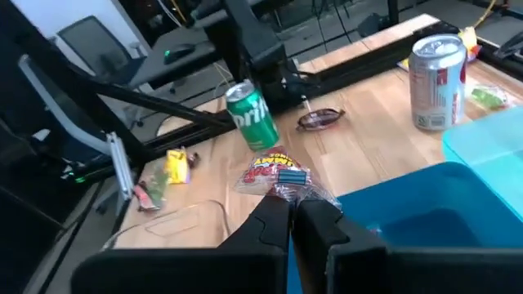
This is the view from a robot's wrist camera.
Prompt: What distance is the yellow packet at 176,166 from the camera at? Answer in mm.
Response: 548 mm

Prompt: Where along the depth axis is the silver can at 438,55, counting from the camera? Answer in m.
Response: 0.320 m

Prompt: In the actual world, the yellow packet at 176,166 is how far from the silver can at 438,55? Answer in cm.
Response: 48.0 cm

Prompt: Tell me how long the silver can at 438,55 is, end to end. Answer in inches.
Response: 5.1 in

